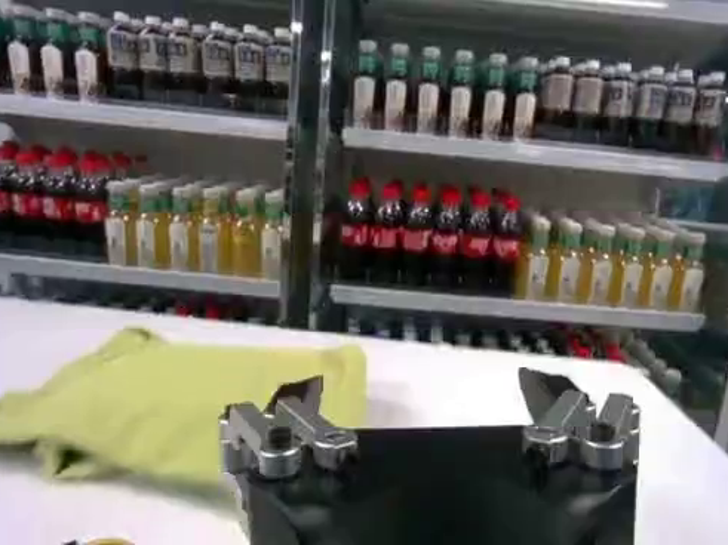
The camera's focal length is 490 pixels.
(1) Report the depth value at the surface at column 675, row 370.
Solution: 110.5 cm
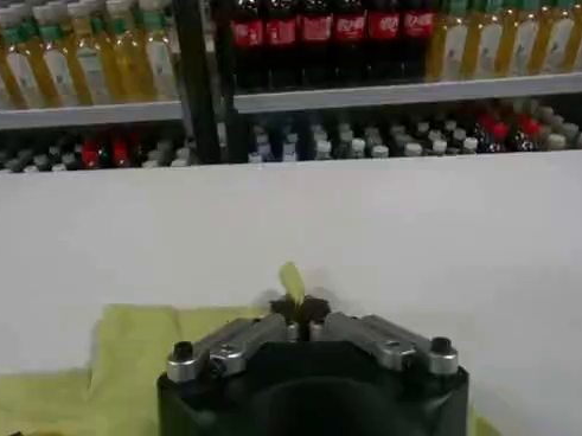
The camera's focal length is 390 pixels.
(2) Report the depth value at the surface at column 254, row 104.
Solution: 84.8 cm
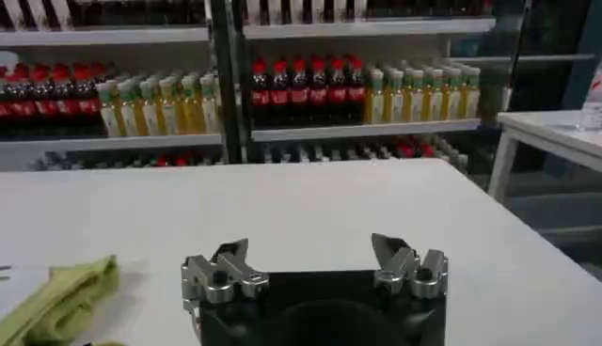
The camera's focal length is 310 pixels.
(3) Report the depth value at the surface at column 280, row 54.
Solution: 131.9 cm
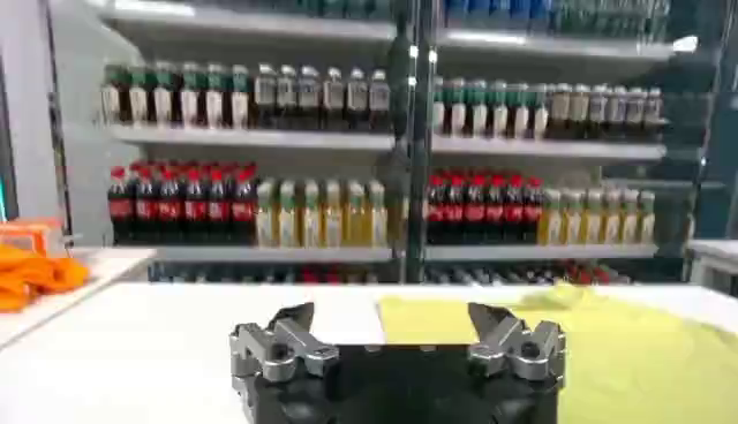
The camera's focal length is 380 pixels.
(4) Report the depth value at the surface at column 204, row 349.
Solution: 48.4 cm
